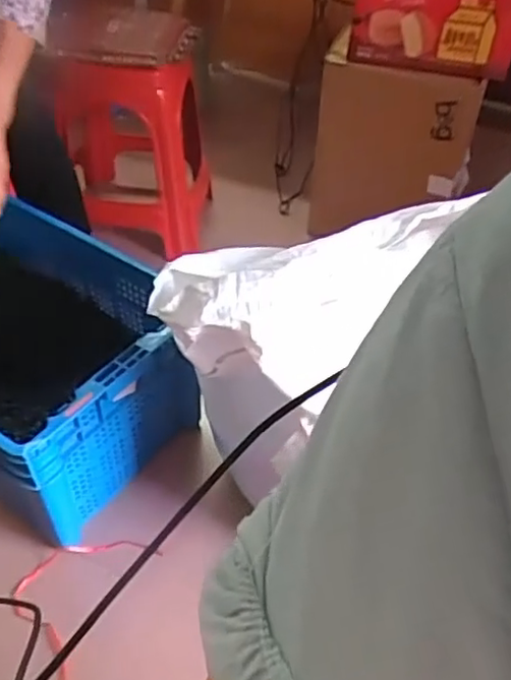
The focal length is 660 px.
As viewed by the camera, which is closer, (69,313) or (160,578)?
(160,578)

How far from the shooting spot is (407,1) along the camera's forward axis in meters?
1.363

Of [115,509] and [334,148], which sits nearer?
[115,509]

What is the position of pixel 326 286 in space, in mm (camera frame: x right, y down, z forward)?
(77, -58, 723)

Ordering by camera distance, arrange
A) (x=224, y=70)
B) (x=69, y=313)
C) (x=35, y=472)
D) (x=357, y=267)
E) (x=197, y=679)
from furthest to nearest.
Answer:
1. (x=224, y=70)
2. (x=69, y=313)
3. (x=197, y=679)
4. (x=35, y=472)
5. (x=357, y=267)

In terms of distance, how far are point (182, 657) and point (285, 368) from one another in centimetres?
52.8

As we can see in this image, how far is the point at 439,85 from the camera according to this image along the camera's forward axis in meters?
1.436

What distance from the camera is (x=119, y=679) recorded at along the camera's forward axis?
0.938 meters

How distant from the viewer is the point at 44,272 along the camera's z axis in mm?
1258

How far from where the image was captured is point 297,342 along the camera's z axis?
73.9cm

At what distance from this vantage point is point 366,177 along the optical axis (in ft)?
5.213

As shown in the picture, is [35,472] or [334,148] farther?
[334,148]

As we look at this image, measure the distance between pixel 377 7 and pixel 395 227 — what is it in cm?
79.3

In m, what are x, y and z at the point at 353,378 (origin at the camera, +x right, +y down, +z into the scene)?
(0.030, 0.012, 0.204)

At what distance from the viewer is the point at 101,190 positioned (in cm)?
174.1

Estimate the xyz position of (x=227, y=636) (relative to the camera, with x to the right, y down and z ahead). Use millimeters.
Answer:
(-9, 94, 204)

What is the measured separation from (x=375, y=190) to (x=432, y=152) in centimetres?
15.5

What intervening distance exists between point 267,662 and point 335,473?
0.062 meters

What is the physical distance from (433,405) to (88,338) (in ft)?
3.928

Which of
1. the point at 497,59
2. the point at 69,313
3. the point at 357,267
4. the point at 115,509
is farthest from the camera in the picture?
the point at 497,59

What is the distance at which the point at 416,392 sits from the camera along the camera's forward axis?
16.4 centimetres

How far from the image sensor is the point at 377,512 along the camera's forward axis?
0.172 m

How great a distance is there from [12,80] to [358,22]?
813 millimetres
